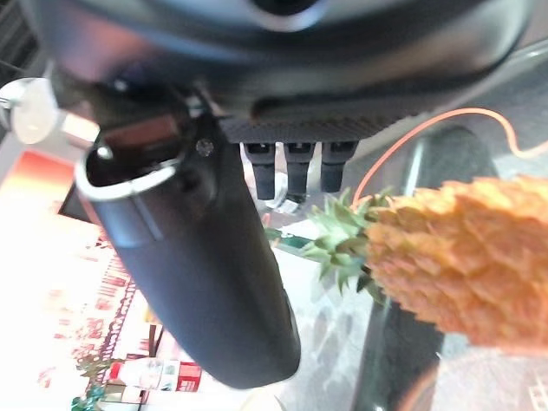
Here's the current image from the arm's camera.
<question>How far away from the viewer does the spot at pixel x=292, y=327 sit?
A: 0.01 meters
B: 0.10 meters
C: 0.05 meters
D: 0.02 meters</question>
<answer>B</answer>
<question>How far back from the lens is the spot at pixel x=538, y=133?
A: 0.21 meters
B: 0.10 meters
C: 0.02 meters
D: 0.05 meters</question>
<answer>A</answer>
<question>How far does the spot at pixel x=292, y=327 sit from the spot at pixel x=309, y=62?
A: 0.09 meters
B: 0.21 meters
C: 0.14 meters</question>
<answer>A</answer>
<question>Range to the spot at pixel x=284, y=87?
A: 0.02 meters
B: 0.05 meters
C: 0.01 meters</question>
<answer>B</answer>
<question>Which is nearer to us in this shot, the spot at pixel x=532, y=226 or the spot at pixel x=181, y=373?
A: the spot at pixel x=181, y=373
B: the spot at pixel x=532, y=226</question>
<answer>B</answer>
